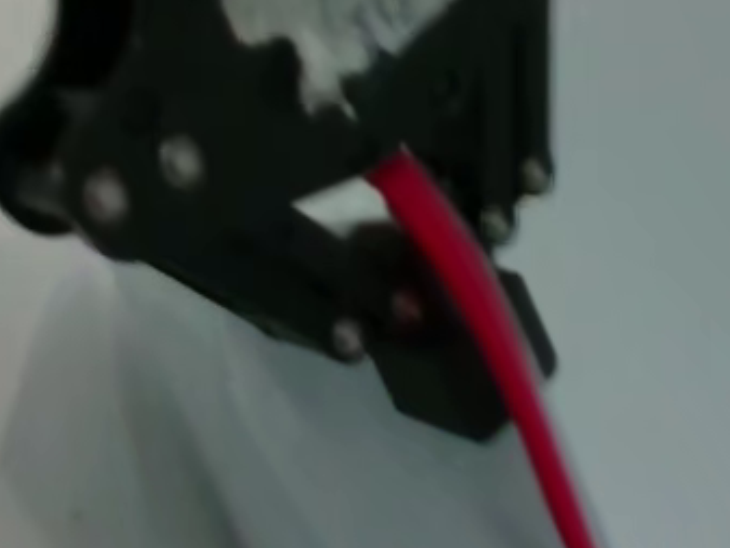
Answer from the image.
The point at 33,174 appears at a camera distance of 14.6 centimeters.
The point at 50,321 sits 34.8 centimeters from the camera.
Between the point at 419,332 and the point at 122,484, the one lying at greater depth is the point at 122,484.
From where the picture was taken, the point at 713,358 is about 42.1 centimeters away.
